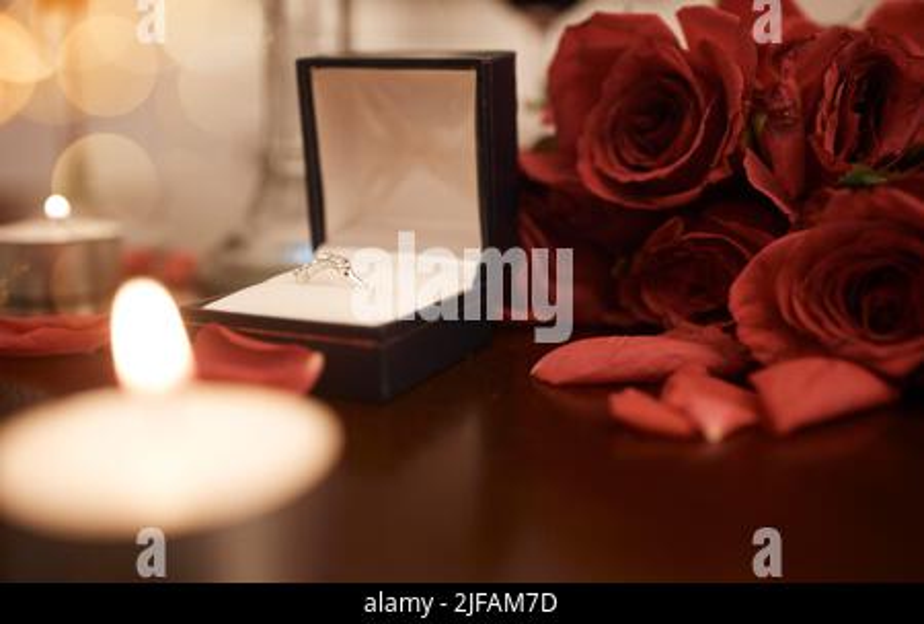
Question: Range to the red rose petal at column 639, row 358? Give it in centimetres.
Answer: About 37.0 cm.

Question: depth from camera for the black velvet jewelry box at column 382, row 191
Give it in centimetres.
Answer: About 44.3 cm.

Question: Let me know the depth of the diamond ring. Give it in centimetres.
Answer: About 41.0 cm.

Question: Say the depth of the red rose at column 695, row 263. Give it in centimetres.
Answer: About 39.3 cm.

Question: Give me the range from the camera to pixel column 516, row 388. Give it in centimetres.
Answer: About 37.4 cm.

